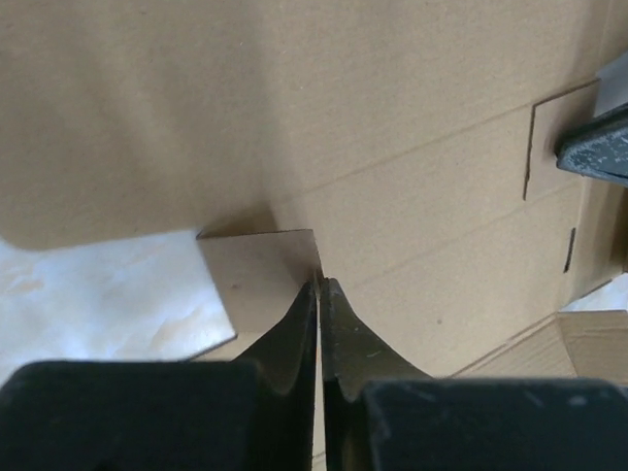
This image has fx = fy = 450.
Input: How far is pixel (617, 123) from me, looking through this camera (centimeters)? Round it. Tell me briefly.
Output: Measured from the camera, pixel (617, 123) is 17 cm away.
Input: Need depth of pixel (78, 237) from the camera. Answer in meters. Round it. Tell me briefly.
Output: The depth of pixel (78, 237) is 0.12 m.
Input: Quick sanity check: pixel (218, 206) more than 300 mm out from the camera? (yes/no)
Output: No
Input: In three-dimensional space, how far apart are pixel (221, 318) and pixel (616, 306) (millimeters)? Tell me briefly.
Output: Measured point to point, pixel (221, 318) and pixel (616, 306) are 270 mm apart.
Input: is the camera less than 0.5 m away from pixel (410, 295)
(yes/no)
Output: Yes
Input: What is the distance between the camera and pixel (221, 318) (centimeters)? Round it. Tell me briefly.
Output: In this image, the depth of pixel (221, 318) is roughly 16 cm.
